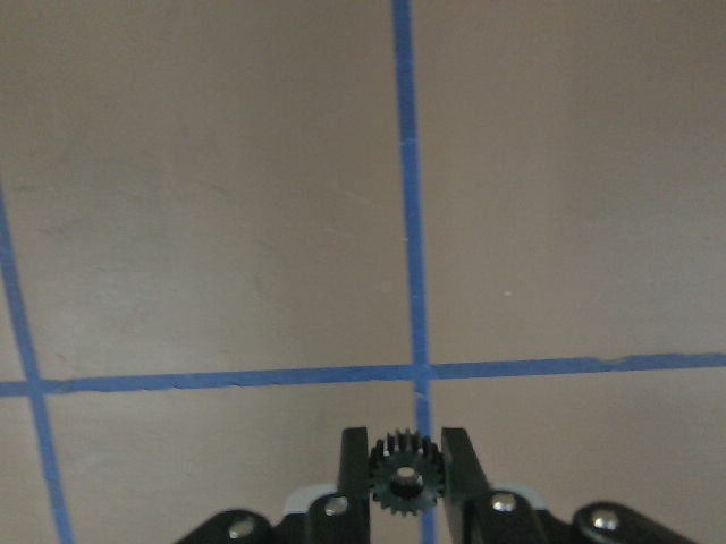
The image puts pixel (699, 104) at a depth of 29 centimeters.
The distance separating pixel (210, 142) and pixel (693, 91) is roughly 27 centimeters.
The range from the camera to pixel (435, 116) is 29 centimeters.
